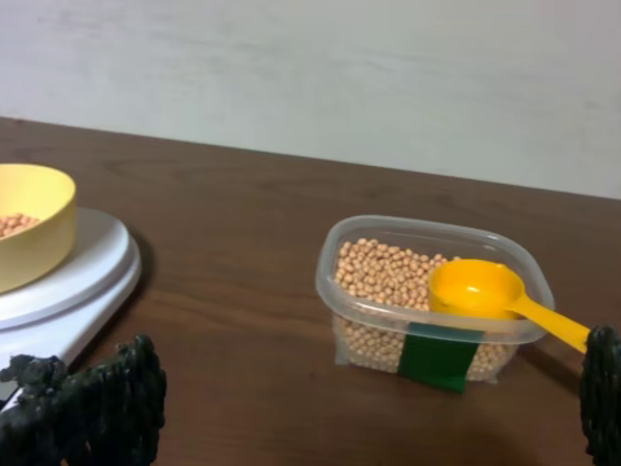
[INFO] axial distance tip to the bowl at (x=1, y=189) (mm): 229
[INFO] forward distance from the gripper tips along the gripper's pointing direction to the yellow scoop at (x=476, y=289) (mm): 198
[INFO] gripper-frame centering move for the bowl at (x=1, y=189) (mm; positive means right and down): (-280, 32)
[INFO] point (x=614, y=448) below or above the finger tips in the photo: below
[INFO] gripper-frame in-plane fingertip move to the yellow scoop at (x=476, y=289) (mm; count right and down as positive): (83, 100)
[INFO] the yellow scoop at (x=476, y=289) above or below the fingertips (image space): above
